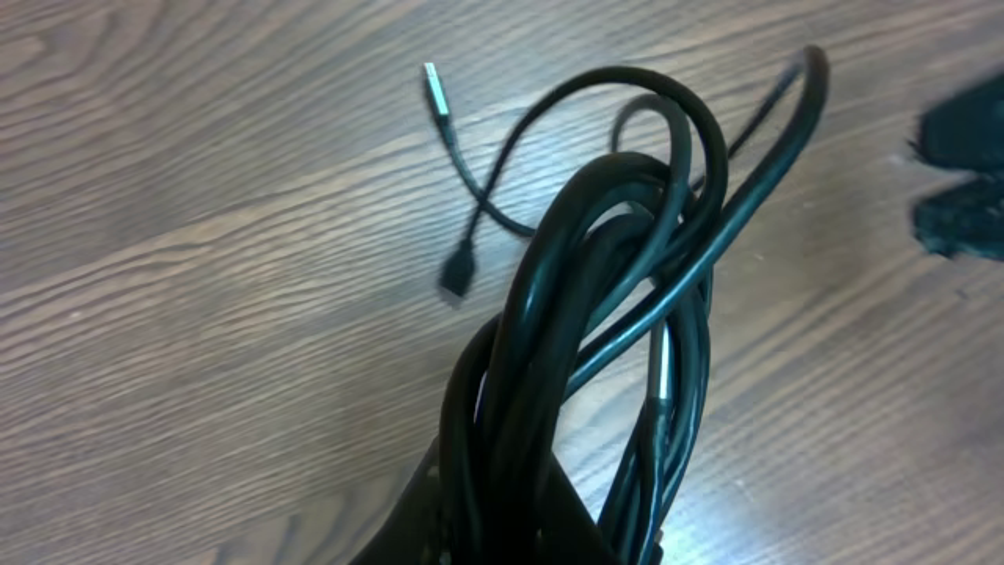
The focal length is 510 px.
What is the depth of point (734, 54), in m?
0.291
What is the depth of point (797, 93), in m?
0.293
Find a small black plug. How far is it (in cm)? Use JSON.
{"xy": [458, 267], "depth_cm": 27.5}
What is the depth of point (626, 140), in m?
0.285
